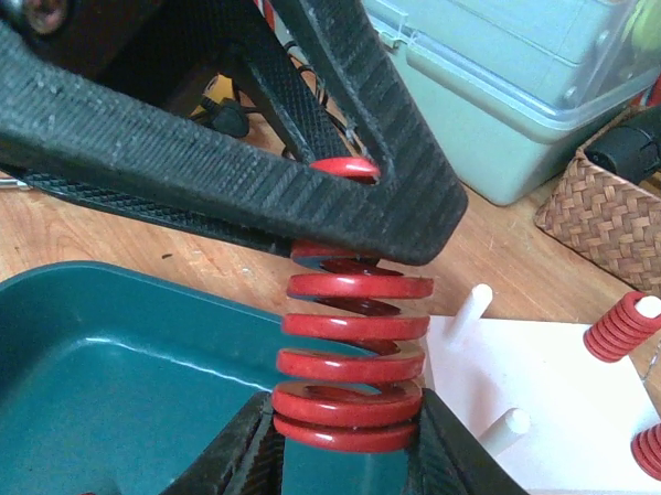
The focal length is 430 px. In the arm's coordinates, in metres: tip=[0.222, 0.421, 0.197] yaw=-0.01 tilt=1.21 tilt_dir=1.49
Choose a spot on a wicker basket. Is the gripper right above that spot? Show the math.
Wicker basket: at (644, 239)
Spot straight below the gripper: (346, 410)
Error right in the picture ~ 0.272 m
Error up in the picture ~ 0.216 m
Picture right, in the arm's axes = (cos(yaw), sin(yaw)) = (cos(-0.01), sin(-0.01)) = (1.000, -0.010)
Picture up, in the arm's axes = (-sin(yaw), cos(yaw)) = (0.010, 1.000)
Move = error right * picture right + error up * picture up = 0.272 * (1.000, -0.010) + 0.216 * (0.010, 1.000) = (0.274, 0.213) m
Target = tip + move = (0.222, 0.421) + (0.274, 0.213) = (0.496, 0.634) m
Distance to move = sqrt(0.274**2 + 0.213**2) = 0.347 m
Lined up (within 0.02 m)? 0.347 >= 0.02, so no
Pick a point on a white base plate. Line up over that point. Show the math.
White base plate: at (587, 405)
Spot straight below the gripper: (346, 410)
Error right in the picture ~ 0.192 m
Error up in the picture ~ 0.085 m
Picture right, in the arm's axes = (cos(yaw), sin(yaw)) = (cos(-0.01), sin(-0.01)) = (1.000, -0.010)
Picture up, in the arm's axes = (-sin(yaw), cos(yaw)) = (0.010, 1.000)
Move = error right * picture right + error up * picture up = 0.192 * (1.000, -0.010) + 0.085 * (0.010, 1.000) = (0.193, 0.083) m
Target = tip + move = (0.222, 0.421) + (0.193, 0.083) = (0.415, 0.504) m
Distance to move = sqrt(0.193**2 + 0.083**2) = 0.210 m
Lined up to begin with (within 0.02 m)? 0.210 >= 0.02, so no
